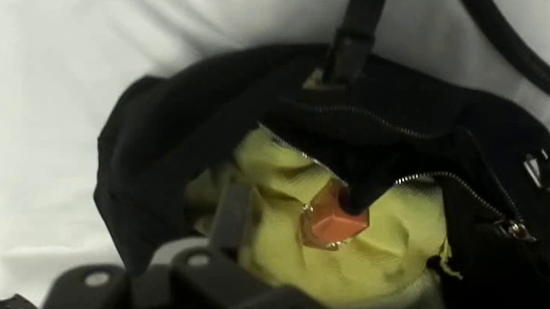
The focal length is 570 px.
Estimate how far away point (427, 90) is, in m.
0.282
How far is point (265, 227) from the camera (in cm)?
36.6
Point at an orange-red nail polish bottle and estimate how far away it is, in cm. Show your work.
Location: (334, 217)
Opposite edges: (311, 201), (346, 239)
Span in the image = √((346 - 311)² + (239 - 201)²) = 52 px
Real span ≈ 3.3 cm
Depth = focal length × real span / span in the image = 570 × 3.3 / 52 = 36.2 cm
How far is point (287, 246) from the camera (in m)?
0.375
